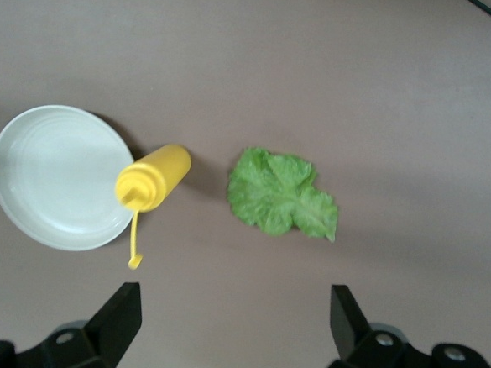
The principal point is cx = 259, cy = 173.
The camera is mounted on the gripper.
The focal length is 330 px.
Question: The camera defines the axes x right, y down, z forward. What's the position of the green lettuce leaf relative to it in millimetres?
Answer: (18, 31, 436)

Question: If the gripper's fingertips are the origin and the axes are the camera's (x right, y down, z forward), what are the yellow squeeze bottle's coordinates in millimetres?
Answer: (-93, -52, 130)

